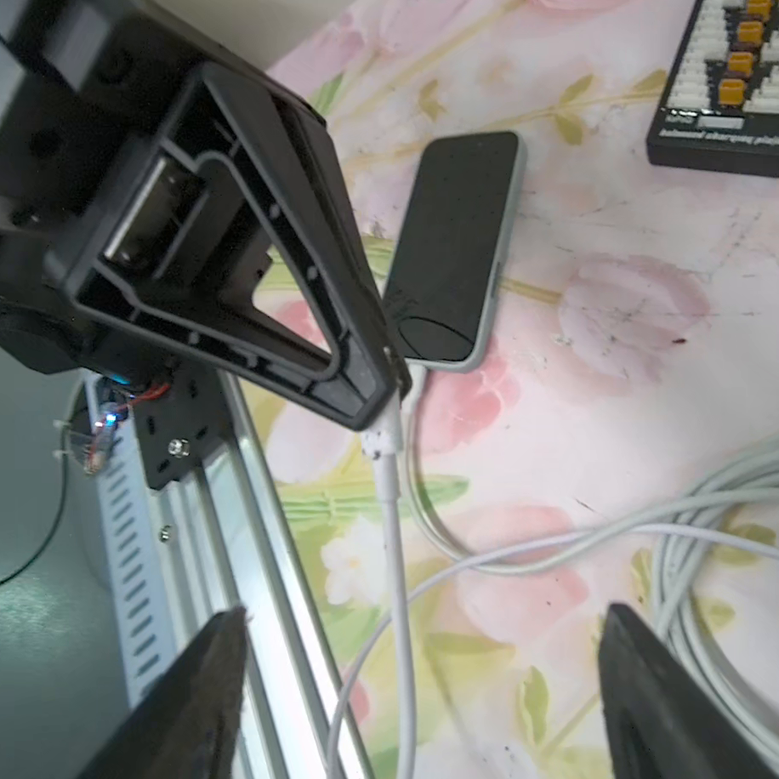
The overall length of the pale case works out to 150 millimeters.
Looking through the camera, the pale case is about 348 millimeters away.
